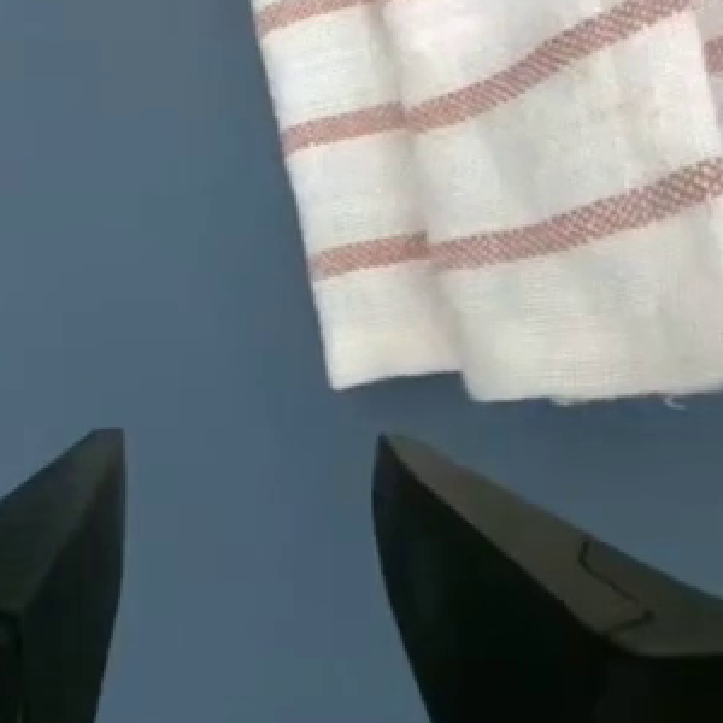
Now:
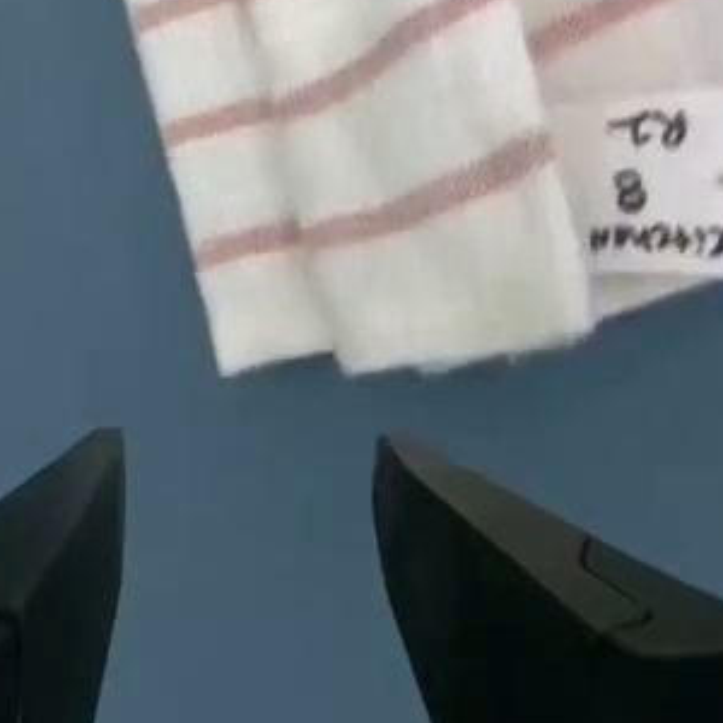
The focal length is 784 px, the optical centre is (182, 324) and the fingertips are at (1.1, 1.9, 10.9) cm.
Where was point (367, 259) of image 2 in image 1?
[504, 282]
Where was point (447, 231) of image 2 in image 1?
[599, 260]
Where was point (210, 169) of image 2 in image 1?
[332, 177]
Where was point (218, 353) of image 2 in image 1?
[330, 367]
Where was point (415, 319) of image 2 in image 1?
[558, 349]
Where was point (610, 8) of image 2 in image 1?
out of view
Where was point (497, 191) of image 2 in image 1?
[662, 221]
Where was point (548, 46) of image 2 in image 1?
[716, 65]
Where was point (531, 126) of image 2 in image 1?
[707, 155]
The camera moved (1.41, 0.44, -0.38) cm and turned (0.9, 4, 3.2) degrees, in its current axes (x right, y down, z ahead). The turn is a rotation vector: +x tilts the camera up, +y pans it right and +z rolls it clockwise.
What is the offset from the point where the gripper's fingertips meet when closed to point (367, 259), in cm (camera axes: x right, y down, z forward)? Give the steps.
Match in image 1: (504, 282)
Lens distortion: small
Without the rotation = (504, 282) rotated by (-0.9, -4, -3.2) degrees = (439, 279)
Parallax in x = 439 − 367 = 72 px
Pixels from centre = 439 − 182 = 257 px
Depth = (focal length × move right − pixels from centre × move ahead) / parallax = (784 × 1.41 − 257 × (-0.38)) / 72 = (1105.44 − (-97.66)) / 72 = 1203.1 / 72 = 16.7 cm
Right of the camera = (x − centre x) × depth / focal length = (367 − 182) × 16.7 / 784 = 3.9 cm
Down from the camera = (y − centre y) × depth / focal length = (259 − 324) × 16.7 / 784 = -1.4 cm
Offset = (right, down, depth) − fingertips = (3.9, -1.4, 16.7) − (1.1, 1.9, 10.9) = (2.8, -3.3, 5.8) cm
Between the fingers? no
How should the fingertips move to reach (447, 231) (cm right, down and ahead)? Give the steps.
Match in image 1: (599, 260)
Lens distortion: small
Without the rotation = (599, 260) rotated by (-0.9, -4, -3.2) degrees = (527, 253)
Parallax in x = 527 − 447 = 80 px
Pixels from centre = 527 − 182 = 345 px
Depth = (focal length × move right − pixels from centre × move ahead) / parallax = (784 × 1.41 − 345 × (-0.38)) / 80 = (1105.44 − (-131.1)) / 80 = 1236.54 / 80 = 15.5 cm
Right of the camera = (x − centre x) × depth / focal length = (447 − 182) × 15.5 / 784 = 5.2 cm
Down from the camera = (y − centre y) × depth / focal length = (231 − 324) × 15.5 / 784 = -1.8 cm
Offset = (right, down, depth) − fingertips = (5.2, -1.8, 15.5) − (1.1, 1.9, 10.9) = (4.1, -3.7, 4.6) cm
Between the fingers? no
